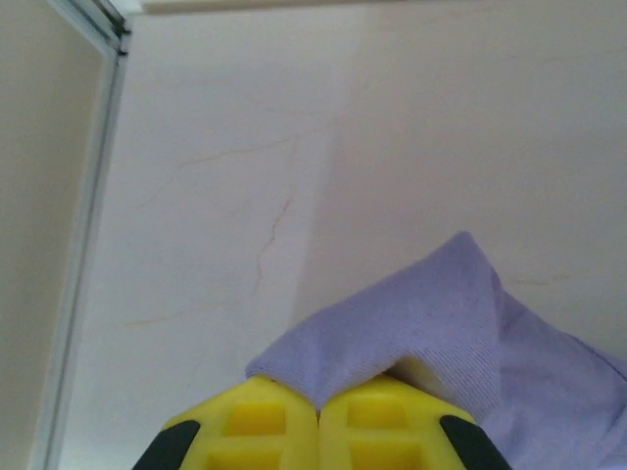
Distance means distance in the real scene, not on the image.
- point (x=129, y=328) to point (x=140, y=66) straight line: 11.5 inches
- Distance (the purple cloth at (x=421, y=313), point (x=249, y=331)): 12.0 inches
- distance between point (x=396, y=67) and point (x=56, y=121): 14.7 inches
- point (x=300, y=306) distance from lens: 14.2 inches
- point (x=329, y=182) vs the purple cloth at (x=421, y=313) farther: point (x=329, y=182)
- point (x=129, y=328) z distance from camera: 15.0 inches
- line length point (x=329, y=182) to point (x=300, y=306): 4.9 inches
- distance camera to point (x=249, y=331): 14.3 inches
